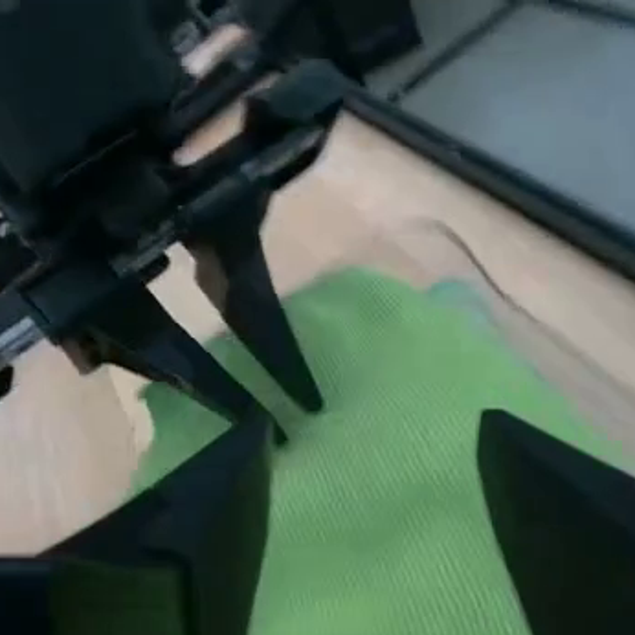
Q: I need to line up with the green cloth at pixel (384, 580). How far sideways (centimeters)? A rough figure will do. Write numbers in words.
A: one centimetre right
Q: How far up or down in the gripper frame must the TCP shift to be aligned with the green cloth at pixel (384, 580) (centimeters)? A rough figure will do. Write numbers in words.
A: eight centimetres down
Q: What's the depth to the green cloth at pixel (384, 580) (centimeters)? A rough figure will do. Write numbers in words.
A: eighteen centimetres
